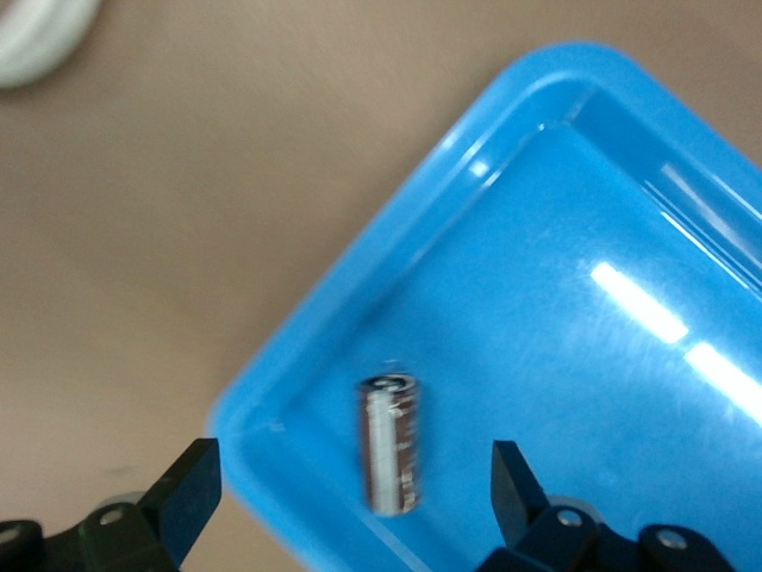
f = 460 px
Operator: Give me the longest visible dimension of the electrolytic capacitor. I need it in cm. No need to be exact. Number only.
Robot: 7
Operator: check: width of the electrolytic capacitor < 1cm? Reply YES or NO.
Robot: NO.
Operator: What's the depth to the tray, in cm? No need to be exact. Number only.
Robot: 22
